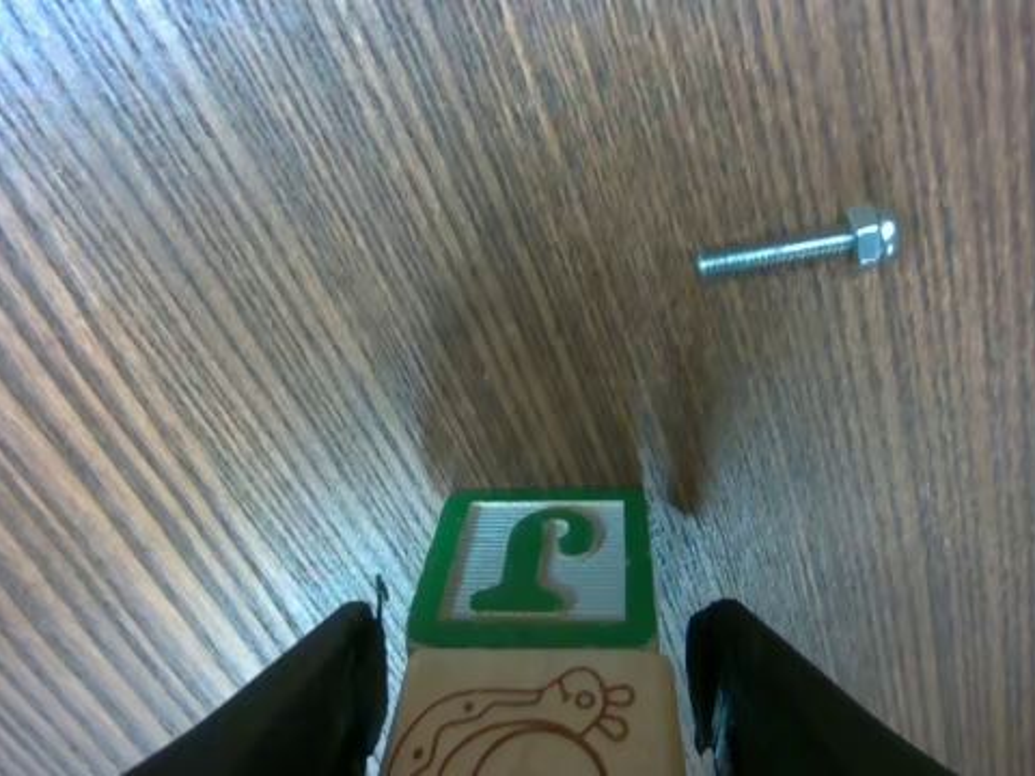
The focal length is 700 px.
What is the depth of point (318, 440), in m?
0.104
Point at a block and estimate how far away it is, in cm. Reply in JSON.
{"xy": [512, 712], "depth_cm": 7.3}
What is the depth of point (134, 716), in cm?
13.9
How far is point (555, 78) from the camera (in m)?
0.078
